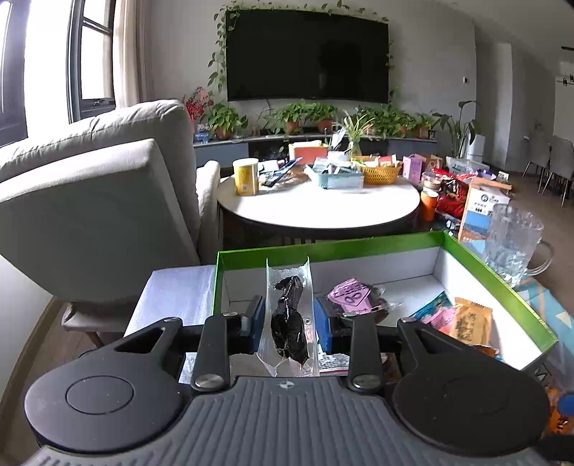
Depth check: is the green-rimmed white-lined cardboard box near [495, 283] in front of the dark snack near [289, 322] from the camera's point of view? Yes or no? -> no
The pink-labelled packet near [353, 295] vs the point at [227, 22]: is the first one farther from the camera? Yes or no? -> no
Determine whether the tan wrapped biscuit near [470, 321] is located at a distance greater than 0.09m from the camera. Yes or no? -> yes
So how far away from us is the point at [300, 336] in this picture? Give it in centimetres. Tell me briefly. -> The camera sees the point at [300, 336] at a depth of 14.4cm.
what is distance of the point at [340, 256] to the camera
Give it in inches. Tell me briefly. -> The camera sees the point at [340, 256] at a depth of 11.5in.
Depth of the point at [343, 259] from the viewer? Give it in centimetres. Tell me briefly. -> The estimated depth of the point at [343, 259] from the camera is 29.4cm.
